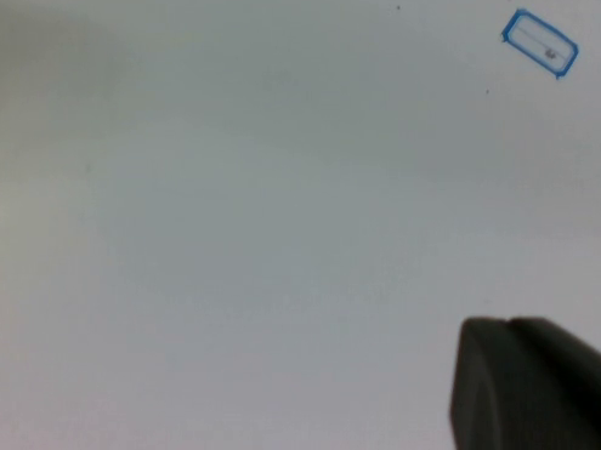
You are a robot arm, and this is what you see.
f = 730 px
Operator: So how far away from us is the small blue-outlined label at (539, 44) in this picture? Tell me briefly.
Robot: In this image, the depth of the small blue-outlined label at (539, 44) is roughly 39.2 cm.
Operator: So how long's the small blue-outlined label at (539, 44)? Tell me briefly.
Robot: The real-world length of the small blue-outlined label at (539, 44) comes to approximately 4.0 cm.
